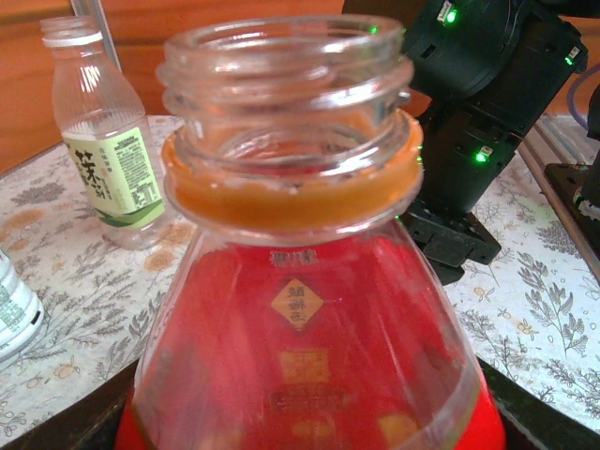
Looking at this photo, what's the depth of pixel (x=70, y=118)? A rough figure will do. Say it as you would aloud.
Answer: two hundred eighty-eight millimetres
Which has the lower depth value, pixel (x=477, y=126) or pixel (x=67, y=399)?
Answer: pixel (x=477, y=126)
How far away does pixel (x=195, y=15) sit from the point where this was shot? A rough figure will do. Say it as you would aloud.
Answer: six hundred thirty millimetres
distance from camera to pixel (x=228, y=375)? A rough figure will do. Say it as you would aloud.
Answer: fifty-one millimetres
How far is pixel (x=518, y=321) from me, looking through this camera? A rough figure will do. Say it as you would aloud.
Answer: two hundred sixty-nine millimetres
